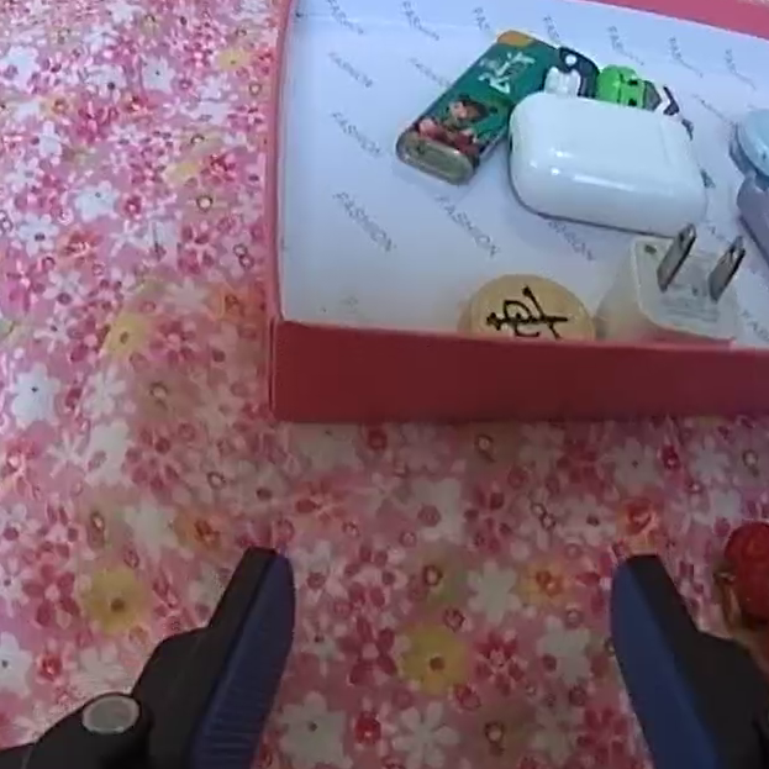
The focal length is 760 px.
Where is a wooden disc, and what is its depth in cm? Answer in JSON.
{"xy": [523, 312], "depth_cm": 16.6}
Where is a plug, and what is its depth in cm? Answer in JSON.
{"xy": [684, 291], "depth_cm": 15.7}
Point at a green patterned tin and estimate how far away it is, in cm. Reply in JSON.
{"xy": [474, 119], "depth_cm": 20.3}
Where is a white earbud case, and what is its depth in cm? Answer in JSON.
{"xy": [598, 158], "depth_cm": 19.1}
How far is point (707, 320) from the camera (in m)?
0.154
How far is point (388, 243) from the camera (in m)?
0.185
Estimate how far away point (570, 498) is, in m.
0.159
